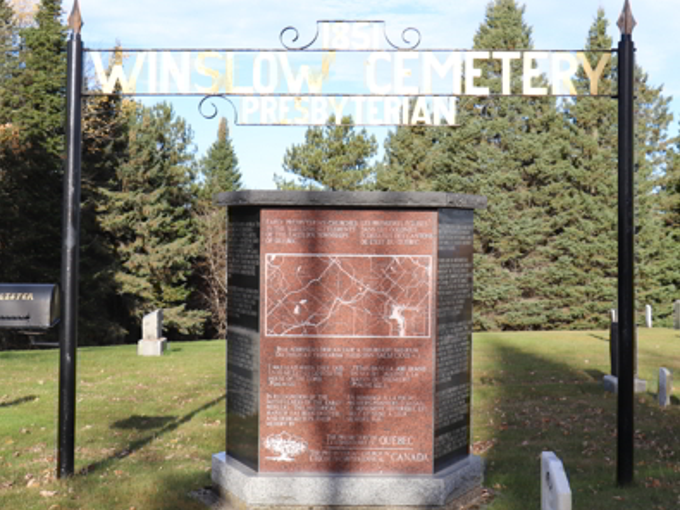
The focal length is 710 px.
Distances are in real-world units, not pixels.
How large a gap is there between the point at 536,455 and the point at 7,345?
99.6 feet

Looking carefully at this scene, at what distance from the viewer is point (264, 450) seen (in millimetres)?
6724

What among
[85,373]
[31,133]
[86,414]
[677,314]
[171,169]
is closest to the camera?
[86,414]

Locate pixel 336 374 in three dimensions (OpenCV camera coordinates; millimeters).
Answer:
(-26, 1110, 6600)

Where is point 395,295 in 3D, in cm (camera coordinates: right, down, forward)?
(52, 38, 660)

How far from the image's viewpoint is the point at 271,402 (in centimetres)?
669

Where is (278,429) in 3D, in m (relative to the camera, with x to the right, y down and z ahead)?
(-0.57, 1.63, 6.67)

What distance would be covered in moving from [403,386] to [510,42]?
115 feet

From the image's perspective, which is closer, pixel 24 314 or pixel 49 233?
pixel 24 314

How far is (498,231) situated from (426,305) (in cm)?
3246

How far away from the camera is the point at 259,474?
6.70m

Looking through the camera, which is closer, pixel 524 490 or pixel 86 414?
pixel 524 490

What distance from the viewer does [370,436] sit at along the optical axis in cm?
661

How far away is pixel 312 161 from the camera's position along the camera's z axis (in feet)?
109

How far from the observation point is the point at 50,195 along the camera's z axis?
33690 millimetres

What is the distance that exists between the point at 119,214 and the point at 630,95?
32.4 m

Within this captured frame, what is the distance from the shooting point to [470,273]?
7367 mm

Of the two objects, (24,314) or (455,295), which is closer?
(455,295)

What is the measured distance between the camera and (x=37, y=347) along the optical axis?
100ft

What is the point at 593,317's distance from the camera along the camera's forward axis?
3793 cm

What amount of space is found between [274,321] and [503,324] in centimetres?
3395

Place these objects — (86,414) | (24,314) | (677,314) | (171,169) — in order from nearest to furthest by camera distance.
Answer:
(24,314)
(86,414)
(677,314)
(171,169)

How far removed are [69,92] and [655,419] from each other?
905 cm
